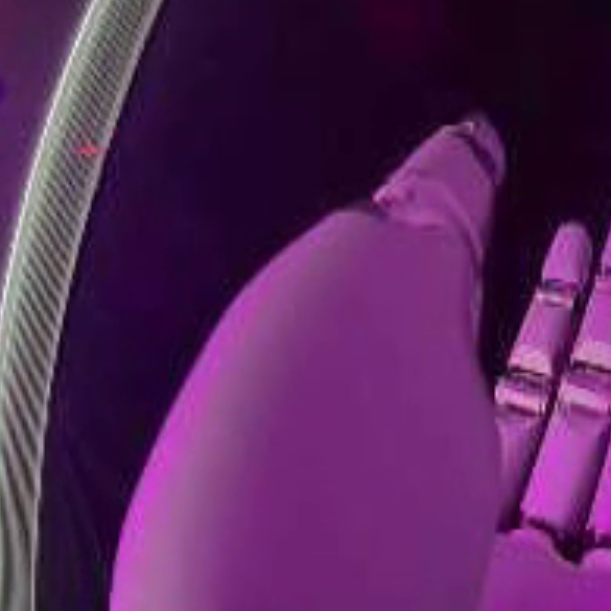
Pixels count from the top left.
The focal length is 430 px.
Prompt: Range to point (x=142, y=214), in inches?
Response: Around 44.3 in

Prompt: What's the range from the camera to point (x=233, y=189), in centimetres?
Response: Around 93.2 cm

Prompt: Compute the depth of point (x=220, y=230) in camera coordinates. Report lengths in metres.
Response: Around 0.930 m

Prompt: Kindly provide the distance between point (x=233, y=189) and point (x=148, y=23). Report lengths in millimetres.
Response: Around 828 mm

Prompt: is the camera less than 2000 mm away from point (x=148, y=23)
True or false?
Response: True

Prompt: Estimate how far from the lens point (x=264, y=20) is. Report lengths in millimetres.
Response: Around 1003 mm

